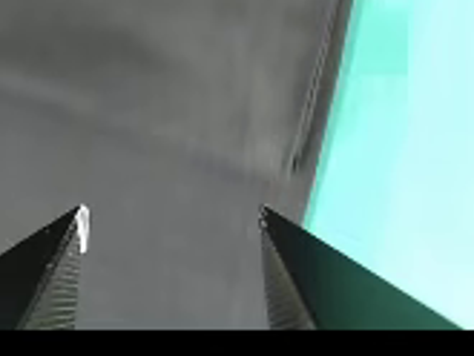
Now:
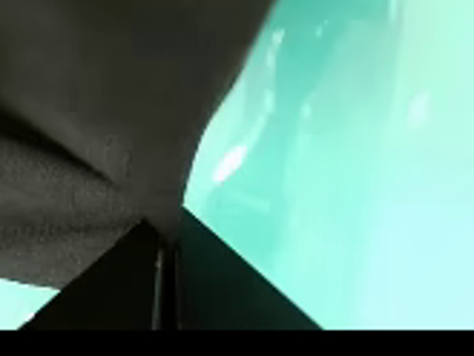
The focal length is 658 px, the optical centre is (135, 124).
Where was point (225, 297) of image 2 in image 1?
on the gripper
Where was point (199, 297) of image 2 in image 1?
on the gripper
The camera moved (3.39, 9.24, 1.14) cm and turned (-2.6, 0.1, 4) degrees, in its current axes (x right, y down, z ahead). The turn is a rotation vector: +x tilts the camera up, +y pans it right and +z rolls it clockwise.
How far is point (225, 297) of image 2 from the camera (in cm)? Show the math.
Match in image 1: it moves with the camera, so can't triangulate
Depth ≈ 13.7 cm
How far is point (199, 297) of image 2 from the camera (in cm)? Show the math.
Match in image 1: it moves with the camera, so can't triangulate
Depth ≈ 13.9 cm
